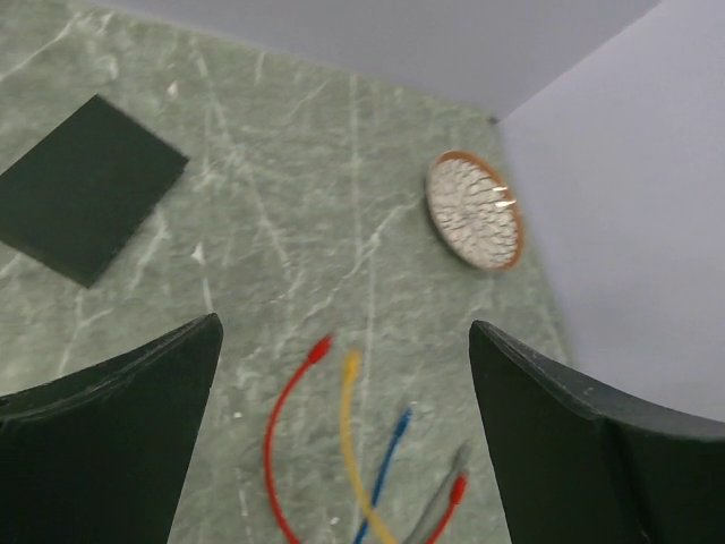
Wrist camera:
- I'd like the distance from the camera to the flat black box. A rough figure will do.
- approximately 384 millimeters
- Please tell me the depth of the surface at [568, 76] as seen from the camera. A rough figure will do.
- approximately 778 millimeters
